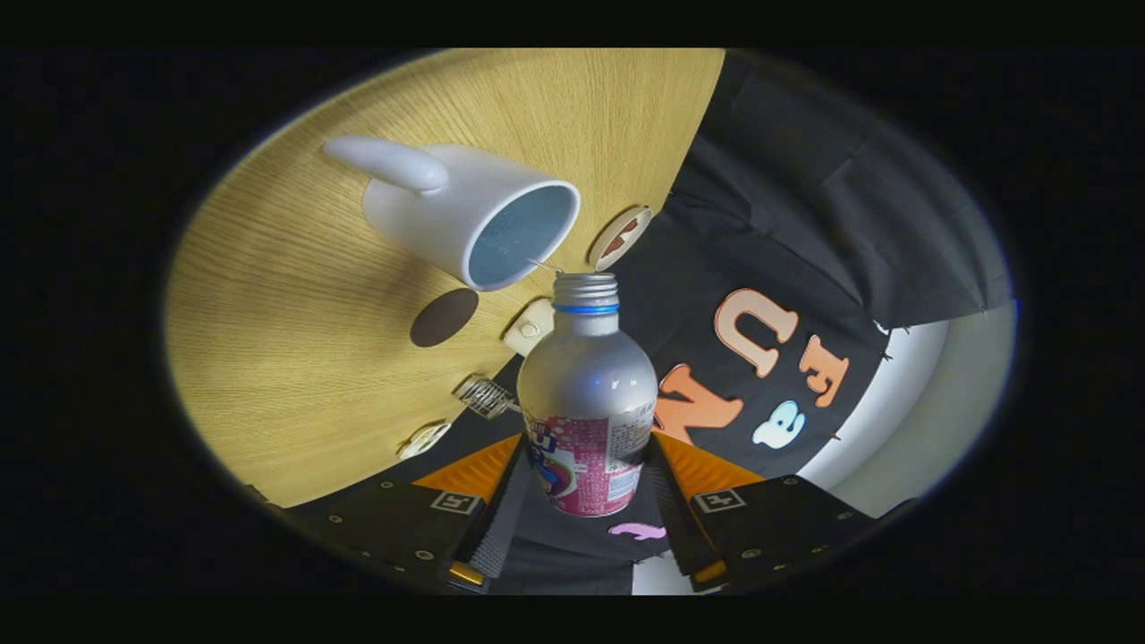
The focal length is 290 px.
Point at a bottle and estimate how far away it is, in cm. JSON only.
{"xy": [586, 378], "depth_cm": 10.6}
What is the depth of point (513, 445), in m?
0.127
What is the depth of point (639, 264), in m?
0.689
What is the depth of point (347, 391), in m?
0.206
